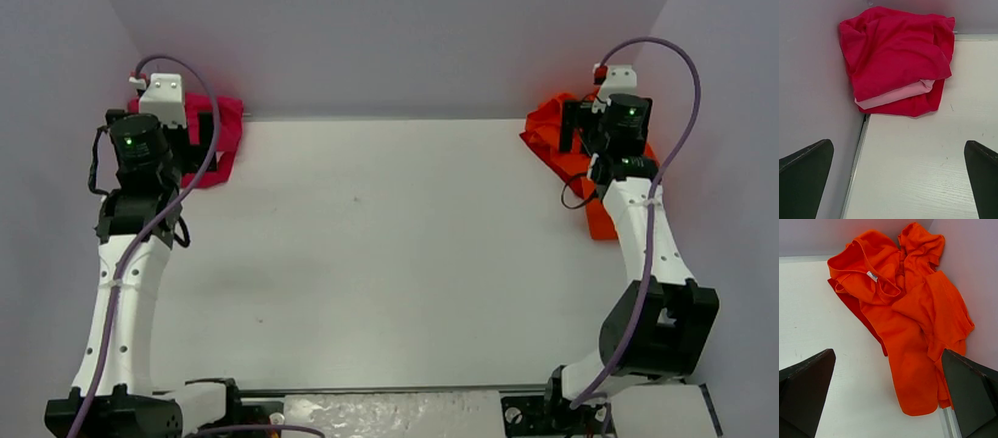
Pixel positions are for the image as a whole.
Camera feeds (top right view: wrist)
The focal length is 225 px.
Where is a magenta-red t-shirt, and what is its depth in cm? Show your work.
Position in the image: (898, 63)
Endpoints: (844, 58), (950, 65)
Span in the image = sqrt((950 - 844)^2 + (65 - 58)^2) = 106 px
Real span: about 21.7 cm
Depth = focal length * real span / span in the image = 225 * 21.7 / 106 = 46.1 cm
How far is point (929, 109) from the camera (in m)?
0.493
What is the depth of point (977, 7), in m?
0.508
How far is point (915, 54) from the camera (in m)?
0.448
